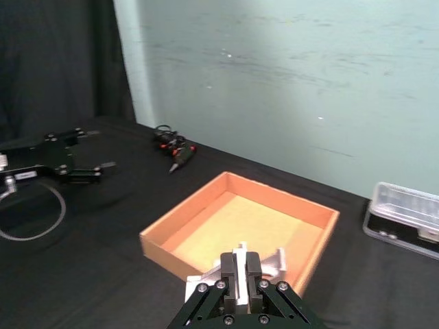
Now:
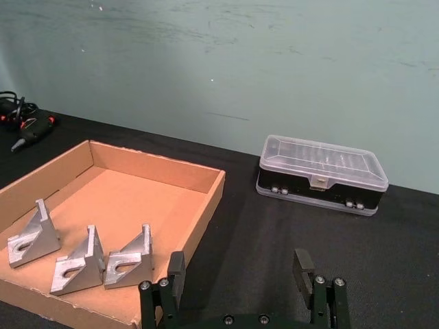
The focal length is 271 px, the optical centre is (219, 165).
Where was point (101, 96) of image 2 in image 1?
[218, 124]
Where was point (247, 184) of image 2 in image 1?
[354, 223]
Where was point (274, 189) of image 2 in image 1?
[382, 233]
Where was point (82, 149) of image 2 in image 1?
[222, 178]
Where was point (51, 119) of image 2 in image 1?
[192, 148]
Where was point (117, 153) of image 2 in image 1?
[248, 184]
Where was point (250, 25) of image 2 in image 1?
[365, 71]
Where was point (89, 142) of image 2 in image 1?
[227, 173]
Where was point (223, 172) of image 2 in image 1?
[337, 212]
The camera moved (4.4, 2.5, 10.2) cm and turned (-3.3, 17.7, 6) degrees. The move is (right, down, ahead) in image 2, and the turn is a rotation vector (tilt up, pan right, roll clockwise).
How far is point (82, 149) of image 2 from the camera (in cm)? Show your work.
In image 1: (222, 178)
Lens distortion: small
Corrected for the turn = (222, 178) rotated by (3.3, -17.7, -6) degrees = (137, 167)
Parallax in x = 137 - 82 = 55 px
Pixels from centre = 137 - 219 = -82 px
Depth = (focal length · move right - pixels from centre · move ahead) / parallax = (271 · 4.4 - (-82) · 10.2) / 55 = (1192.4 - (-836.4)) / 55 = 2028.8 / 55 = 36.9 cm
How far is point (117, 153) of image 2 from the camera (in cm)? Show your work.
In image 1: (248, 184)
Lens distortion: small
Corrected for the turn = (248, 184) rotated by (3.3, -17.7, -6) degrees = (165, 170)
Parallax in x = 165 - 117 = 48 px
Pixels from centre = 165 - 219 = -54 px
Depth = (focal length · move right - pixels from centre · move ahead) / parallax = (271 · 4.4 - (-54) · 10.2) / 48 = (1192.4 - (-550.8)) / 48 = 1743.2 / 48 = 36.3 cm
